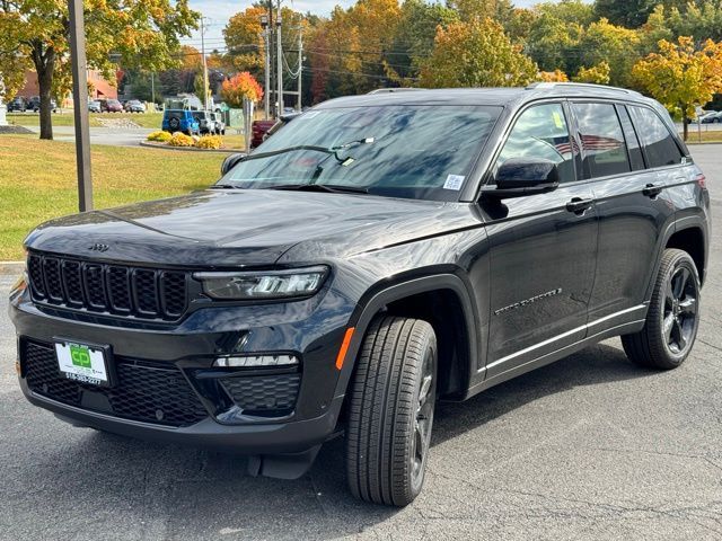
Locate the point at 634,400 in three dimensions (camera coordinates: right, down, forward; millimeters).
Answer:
(1695, 807, 5258)

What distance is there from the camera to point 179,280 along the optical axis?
3.23 meters

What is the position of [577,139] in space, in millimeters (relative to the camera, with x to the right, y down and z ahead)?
(1266, -770, 4973)

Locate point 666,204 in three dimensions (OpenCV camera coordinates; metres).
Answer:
(2.00, -0.43, 5.57)

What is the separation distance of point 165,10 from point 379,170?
36184mm

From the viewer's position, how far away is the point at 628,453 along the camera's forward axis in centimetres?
437

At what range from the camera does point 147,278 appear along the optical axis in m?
3.29

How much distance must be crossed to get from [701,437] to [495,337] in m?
1.41

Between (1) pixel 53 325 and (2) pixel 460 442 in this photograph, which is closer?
(1) pixel 53 325

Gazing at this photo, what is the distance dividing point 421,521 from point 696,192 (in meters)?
3.61

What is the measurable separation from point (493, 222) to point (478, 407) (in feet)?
4.63

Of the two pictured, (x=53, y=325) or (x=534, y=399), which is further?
(x=534, y=399)

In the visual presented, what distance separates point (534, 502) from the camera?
3762mm

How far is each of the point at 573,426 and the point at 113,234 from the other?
2744 mm

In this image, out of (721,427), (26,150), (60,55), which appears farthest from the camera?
(60,55)

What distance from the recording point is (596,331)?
504 cm

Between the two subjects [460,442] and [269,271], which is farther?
[460,442]

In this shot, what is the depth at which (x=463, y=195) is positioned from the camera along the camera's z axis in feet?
13.4

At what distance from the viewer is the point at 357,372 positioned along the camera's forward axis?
3436mm

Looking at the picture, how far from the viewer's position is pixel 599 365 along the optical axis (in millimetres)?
6047

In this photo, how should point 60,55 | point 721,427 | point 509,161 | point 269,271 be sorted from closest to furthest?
point 269,271
point 509,161
point 721,427
point 60,55

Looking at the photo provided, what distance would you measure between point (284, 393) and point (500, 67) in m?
56.0

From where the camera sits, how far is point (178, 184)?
72.4 ft
